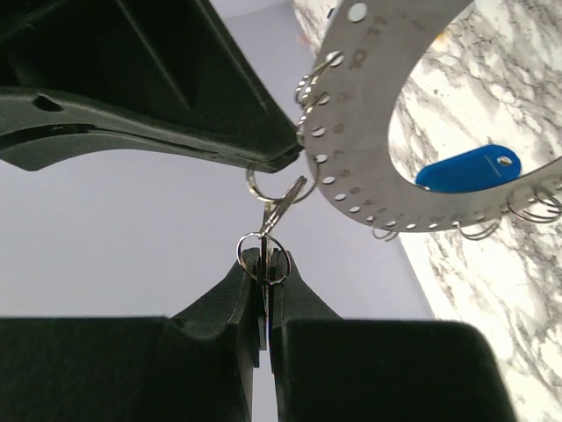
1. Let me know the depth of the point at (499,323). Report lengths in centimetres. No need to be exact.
51 cm
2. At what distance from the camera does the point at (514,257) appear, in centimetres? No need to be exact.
44 cm
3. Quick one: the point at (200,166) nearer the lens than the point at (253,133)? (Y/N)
N
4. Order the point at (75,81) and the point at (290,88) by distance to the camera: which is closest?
the point at (75,81)
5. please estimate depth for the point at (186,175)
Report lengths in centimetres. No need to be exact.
72 cm
